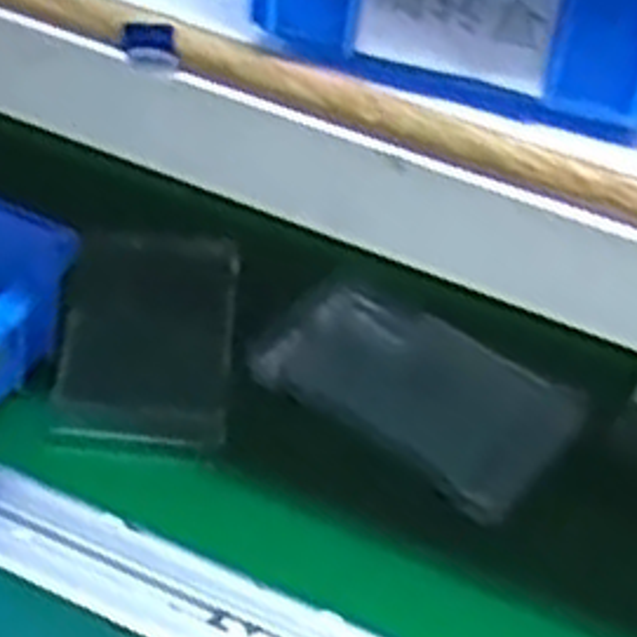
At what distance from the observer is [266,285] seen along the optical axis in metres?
0.706

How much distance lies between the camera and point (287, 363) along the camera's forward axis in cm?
66.7

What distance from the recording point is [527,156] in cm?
43.3

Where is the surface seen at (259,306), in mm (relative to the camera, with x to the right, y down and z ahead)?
(-26, -5, 692)

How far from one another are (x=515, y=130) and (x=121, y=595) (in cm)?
25.3

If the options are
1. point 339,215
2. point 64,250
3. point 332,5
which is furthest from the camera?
point 64,250

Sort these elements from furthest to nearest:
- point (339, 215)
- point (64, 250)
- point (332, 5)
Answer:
1. point (64, 250)
2. point (339, 215)
3. point (332, 5)

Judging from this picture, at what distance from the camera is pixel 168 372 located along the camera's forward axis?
65.7cm

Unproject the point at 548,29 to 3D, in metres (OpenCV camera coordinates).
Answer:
(0.061, -0.076, 0.412)

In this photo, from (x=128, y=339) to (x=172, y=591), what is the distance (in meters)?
0.125

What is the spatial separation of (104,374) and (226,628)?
4.99 inches

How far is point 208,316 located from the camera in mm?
684

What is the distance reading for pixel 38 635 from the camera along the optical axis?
572 millimetres

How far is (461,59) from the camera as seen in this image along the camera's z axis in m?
0.427

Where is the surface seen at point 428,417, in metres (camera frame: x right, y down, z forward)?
(0.045, 0.040, 0.656)

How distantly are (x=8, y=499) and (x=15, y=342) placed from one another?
62mm

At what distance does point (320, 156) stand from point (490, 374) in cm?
23.4

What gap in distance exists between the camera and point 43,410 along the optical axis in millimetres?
644

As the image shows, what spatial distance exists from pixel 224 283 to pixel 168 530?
133 millimetres

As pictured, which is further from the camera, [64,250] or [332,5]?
[64,250]

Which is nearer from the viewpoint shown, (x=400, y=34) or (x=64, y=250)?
(x=400, y=34)

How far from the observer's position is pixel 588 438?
652 millimetres

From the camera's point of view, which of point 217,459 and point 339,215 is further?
point 217,459
